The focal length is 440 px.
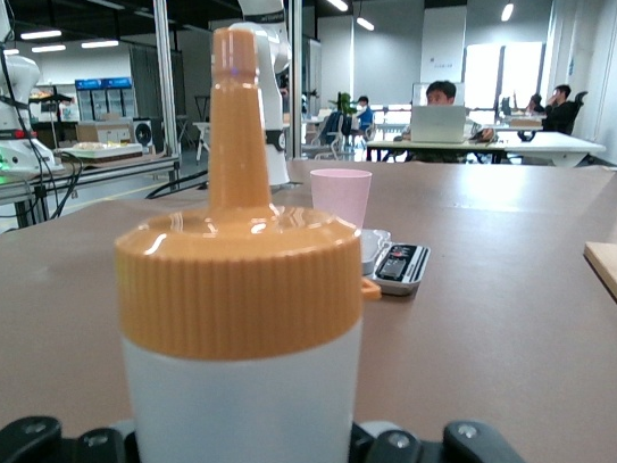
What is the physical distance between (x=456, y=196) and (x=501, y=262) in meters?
0.47

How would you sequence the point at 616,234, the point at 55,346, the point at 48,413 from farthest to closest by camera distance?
1. the point at 616,234
2. the point at 55,346
3. the point at 48,413

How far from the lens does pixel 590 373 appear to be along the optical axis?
342 millimetres

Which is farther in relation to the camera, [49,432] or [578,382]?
[578,382]

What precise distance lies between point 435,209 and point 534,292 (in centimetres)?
42.7

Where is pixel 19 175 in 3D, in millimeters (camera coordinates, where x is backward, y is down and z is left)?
(-1427, -185, 961)

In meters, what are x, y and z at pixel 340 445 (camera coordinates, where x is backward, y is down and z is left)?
(-0.098, 0.048, -0.007)

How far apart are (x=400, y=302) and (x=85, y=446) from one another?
400 millimetres

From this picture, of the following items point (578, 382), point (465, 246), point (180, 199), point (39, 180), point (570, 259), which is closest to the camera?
point (578, 382)

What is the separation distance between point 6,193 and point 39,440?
4.938 feet

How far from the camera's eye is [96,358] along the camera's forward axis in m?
0.36

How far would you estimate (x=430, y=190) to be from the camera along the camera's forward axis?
1.11 metres

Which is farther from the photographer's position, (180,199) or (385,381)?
(180,199)

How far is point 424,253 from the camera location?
0.57 m

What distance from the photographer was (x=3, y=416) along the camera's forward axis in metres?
0.29

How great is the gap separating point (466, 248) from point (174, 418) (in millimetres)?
624

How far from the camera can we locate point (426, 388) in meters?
0.32

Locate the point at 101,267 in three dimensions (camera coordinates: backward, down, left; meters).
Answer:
(-0.571, 0.048, 0.273)

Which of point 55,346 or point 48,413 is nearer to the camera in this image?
point 48,413

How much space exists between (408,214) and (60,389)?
26.71 inches

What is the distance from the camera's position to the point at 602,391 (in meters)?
0.32

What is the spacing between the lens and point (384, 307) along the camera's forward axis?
455 millimetres

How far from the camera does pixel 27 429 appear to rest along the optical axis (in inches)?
3.88
